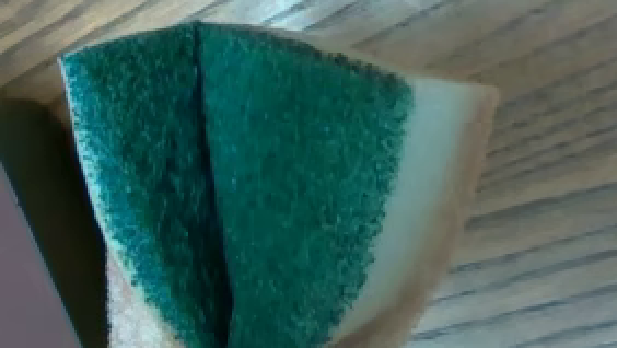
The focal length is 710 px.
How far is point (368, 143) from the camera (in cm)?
9.1
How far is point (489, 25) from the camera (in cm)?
17.8
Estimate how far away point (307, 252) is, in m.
0.086
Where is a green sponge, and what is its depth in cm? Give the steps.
Position in the image: (239, 128)
Edges: (84, 165), (373, 242)
Apparent size = √((373 − 84)² + (242 − 165)²) = 299 px
Physical size ≈ 3.8 cm
Depth = focal length × physical size / apparent size = 710 × 3.8 / 299 = 9.0 cm
